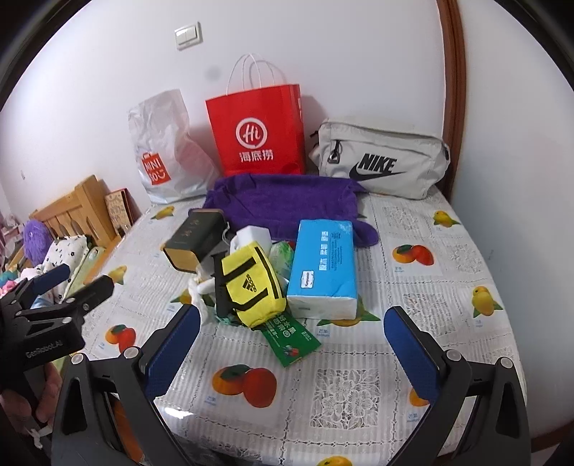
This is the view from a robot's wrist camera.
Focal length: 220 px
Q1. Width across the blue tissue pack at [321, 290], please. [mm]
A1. I'd say 84mm.

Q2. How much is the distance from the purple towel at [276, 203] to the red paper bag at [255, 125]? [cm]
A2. roughly 20.8cm

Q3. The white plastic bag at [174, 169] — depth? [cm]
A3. Maybe 50.2cm.

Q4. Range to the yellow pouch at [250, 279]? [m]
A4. Around 0.289m.

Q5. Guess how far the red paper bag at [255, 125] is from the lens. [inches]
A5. 19.3in.

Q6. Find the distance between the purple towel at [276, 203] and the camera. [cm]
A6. 52.1cm or so.

